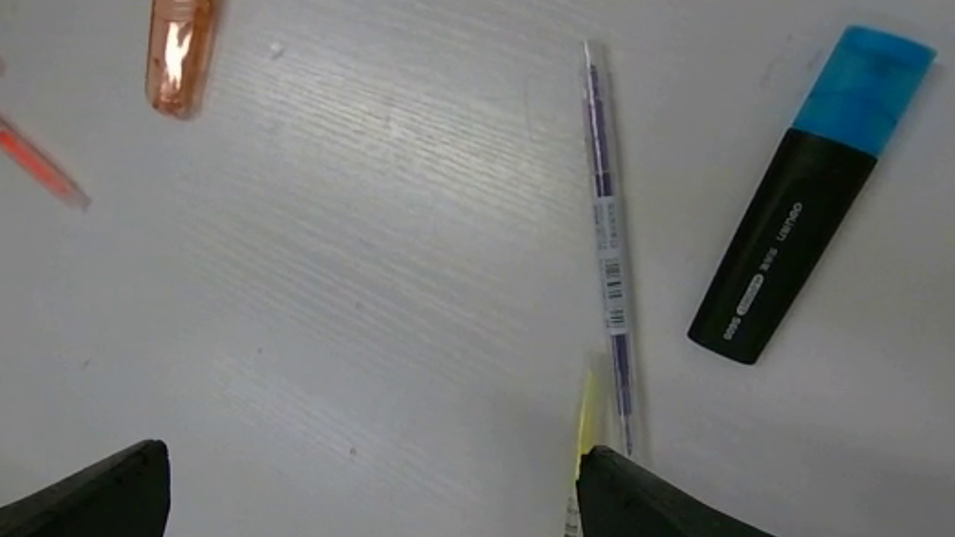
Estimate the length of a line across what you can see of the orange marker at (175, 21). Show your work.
True size: about 2.6 cm
Edges: (151, 19), (213, 26)
Size in the image = sqrt((213 - 151)^2 + (26 - 19)^2) = 62 px
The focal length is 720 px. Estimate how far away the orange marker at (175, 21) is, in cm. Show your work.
Depth = focal length * true size / size in the image = 720 * 2.6 / 62 = 30.2 cm
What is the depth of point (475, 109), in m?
0.27
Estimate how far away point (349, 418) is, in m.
0.31
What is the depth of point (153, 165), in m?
0.32
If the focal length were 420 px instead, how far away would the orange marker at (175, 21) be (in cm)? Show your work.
Depth = focal length * true size / size in the image = 420 * 2.6 / 62 = 17.6 cm
